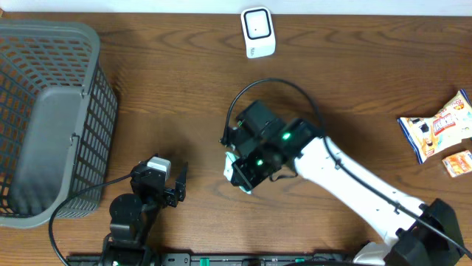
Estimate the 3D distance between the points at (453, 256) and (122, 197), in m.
0.530
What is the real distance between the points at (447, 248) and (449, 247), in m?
0.004
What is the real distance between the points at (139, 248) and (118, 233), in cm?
7.5
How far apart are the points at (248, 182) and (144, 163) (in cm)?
24.4
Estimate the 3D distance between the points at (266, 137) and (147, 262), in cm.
33.7
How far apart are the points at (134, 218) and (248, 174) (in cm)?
22.8
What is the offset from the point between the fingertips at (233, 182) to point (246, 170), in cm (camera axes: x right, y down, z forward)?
2.7, -3.9, -9.3
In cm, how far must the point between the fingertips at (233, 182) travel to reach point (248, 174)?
10.5
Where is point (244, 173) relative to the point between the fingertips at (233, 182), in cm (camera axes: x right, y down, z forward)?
2.3, -3.4, -9.9
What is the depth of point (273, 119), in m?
0.600
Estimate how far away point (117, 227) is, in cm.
58.5
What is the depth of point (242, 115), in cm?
62.0
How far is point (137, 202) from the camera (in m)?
0.614
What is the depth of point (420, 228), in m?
0.489
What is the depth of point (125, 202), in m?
0.613
